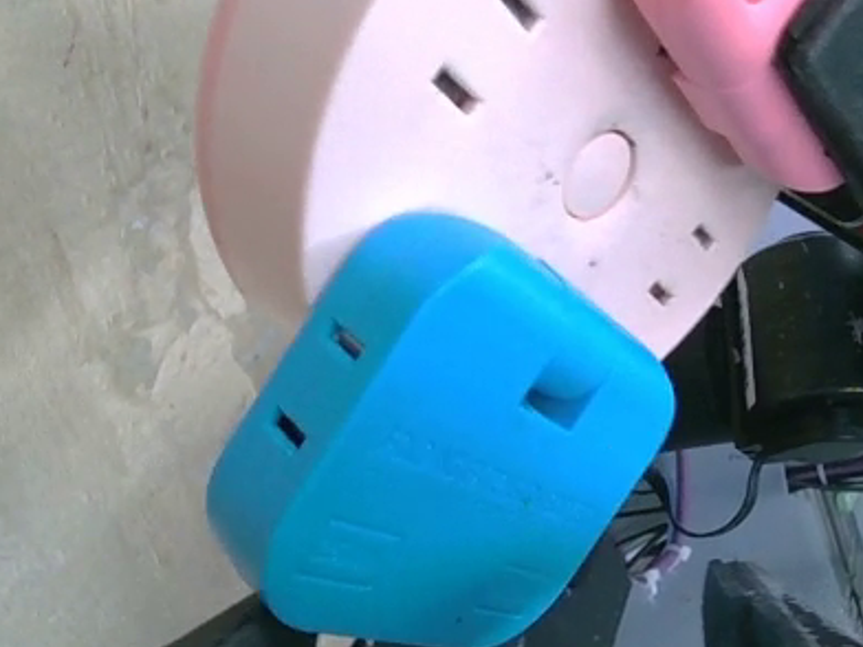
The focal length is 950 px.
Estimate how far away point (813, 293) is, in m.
0.366
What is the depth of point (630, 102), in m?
0.134
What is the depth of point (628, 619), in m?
0.445
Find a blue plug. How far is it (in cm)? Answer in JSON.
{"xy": [439, 452], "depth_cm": 12.0}
